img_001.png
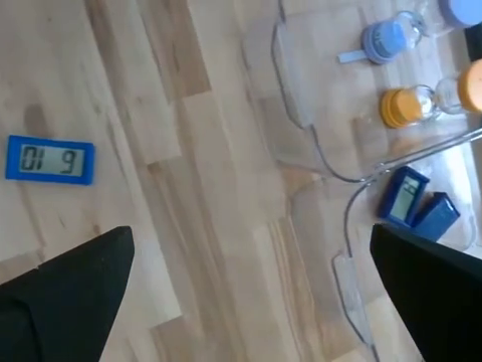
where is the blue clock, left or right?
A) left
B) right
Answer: A
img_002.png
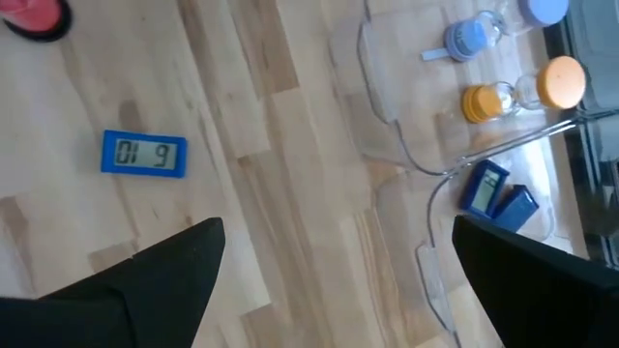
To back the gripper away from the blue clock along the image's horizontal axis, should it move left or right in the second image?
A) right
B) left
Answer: A
